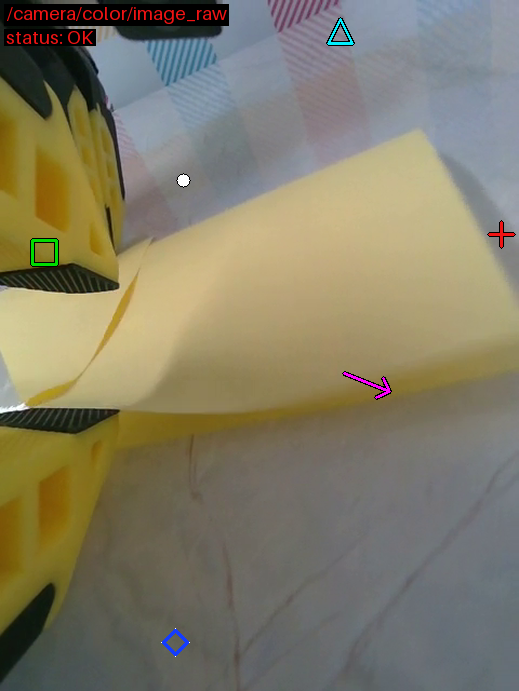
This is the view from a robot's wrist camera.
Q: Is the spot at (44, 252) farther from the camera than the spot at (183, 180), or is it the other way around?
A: The spot at (183, 180)
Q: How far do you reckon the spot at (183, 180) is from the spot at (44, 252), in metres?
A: 0.170 meters
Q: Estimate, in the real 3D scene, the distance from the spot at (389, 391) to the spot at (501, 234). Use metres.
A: 0.050 meters
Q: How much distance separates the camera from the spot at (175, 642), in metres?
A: 0.061 meters
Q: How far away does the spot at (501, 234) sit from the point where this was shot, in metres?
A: 0.097 meters
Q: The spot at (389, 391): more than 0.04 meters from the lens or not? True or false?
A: True
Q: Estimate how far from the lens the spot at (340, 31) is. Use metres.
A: 0.359 meters
